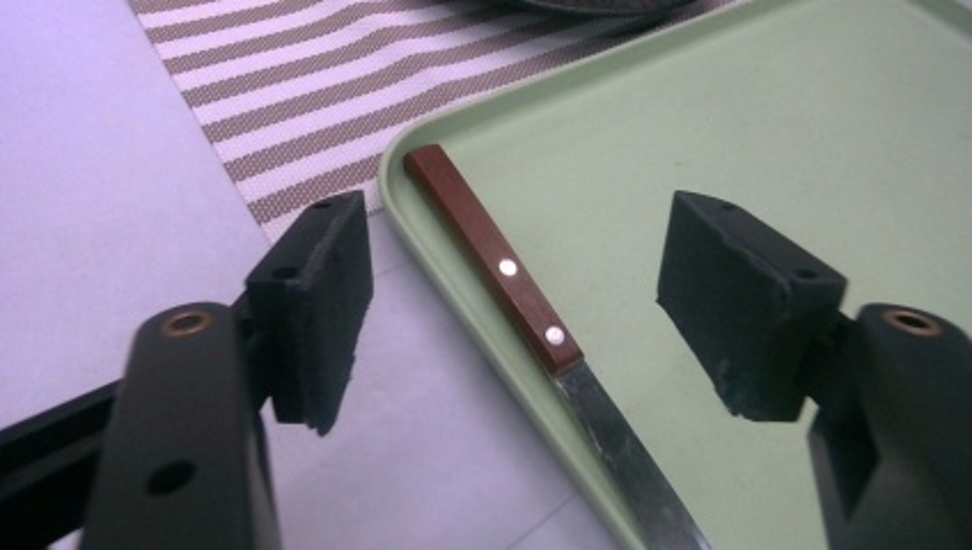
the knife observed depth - 18cm
